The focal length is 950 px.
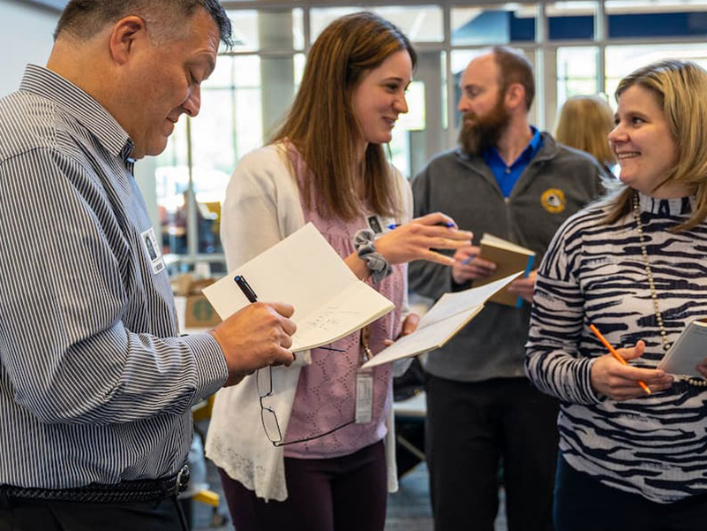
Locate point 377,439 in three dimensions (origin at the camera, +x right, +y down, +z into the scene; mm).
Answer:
(54, 391, 2136)

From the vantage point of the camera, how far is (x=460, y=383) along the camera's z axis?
2.75 meters

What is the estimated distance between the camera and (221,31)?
1464mm

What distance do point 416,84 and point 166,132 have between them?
8027 millimetres

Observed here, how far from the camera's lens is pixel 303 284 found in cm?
178

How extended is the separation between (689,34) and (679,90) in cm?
794

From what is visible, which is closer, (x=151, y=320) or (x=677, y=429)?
(x=151, y=320)

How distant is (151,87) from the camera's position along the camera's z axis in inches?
53.6

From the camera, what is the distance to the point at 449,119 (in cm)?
920

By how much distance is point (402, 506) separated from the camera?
15.3ft

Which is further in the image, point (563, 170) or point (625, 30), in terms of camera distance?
point (625, 30)

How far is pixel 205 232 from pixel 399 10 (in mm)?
2841

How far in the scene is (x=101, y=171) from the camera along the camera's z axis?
4.32 feet

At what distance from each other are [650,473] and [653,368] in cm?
21

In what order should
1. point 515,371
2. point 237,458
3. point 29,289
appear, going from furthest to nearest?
point 515,371, point 237,458, point 29,289

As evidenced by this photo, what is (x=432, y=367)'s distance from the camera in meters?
2.85

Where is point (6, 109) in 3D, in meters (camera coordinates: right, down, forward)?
(-0.46, -0.21, 1.28)

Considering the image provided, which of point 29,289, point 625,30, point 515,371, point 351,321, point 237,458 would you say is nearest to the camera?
point 29,289

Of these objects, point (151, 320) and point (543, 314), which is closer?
point (151, 320)

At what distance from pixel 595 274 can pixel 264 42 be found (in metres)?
7.67

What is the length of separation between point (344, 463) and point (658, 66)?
3.55 ft

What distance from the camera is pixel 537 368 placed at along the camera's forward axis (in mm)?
2048

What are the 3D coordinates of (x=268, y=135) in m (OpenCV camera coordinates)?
(-0.20, -0.30, 2.25)
